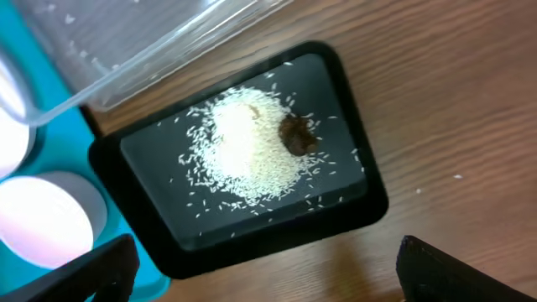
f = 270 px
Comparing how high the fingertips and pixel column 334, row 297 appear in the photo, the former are higher.
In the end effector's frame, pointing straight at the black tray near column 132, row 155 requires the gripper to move down.
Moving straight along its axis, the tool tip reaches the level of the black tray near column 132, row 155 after 21.2 cm.
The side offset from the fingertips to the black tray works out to 15.7 cm to the left.
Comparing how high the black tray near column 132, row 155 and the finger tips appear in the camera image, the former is higher.
